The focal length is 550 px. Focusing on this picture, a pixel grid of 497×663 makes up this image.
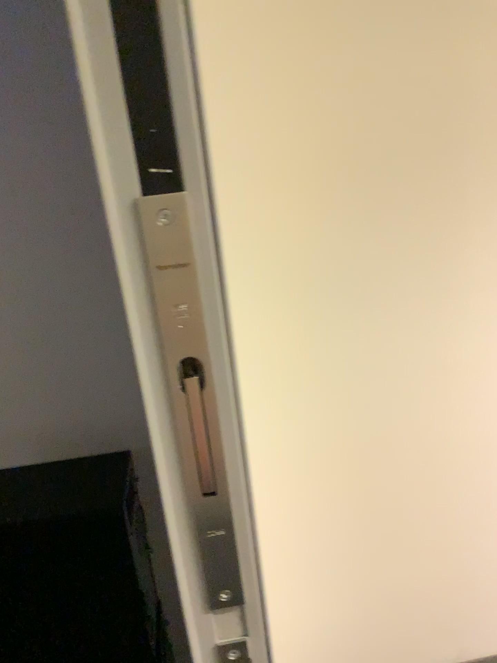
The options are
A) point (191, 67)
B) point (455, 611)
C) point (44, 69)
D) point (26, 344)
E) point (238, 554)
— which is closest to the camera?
point (191, 67)

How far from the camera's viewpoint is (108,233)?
755 millimetres

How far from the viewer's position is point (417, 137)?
1150 mm

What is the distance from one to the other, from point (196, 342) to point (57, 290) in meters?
0.87

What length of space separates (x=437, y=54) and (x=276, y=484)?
3.40 ft

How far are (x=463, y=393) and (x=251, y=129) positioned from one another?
821 millimetres

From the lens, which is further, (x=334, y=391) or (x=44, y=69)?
(x=334, y=391)

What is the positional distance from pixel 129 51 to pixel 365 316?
1029 millimetres

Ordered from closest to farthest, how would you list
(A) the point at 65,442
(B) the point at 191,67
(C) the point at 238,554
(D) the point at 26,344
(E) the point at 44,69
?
(B) the point at 191,67 → (C) the point at 238,554 → (E) the point at 44,69 → (D) the point at 26,344 → (A) the point at 65,442

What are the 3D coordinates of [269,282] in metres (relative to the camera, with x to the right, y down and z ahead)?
(0.05, -0.09, 1.22)

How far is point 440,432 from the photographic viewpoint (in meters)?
1.41

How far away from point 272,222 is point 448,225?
398 mm

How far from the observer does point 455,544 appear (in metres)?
1.54

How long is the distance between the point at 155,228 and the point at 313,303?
3.05 ft

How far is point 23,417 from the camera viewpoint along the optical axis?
4.06 feet

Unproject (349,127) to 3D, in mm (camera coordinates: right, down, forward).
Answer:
(208, -401, 1123)

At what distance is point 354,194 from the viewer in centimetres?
117

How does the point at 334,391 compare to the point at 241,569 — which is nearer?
the point at 241,569

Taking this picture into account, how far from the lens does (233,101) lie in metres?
1.10

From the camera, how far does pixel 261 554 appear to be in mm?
1426

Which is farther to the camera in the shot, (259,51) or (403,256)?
(403,256)

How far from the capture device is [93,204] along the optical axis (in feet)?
3.65

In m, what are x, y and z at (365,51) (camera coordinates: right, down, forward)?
(0.23, -0.53, 1.08)
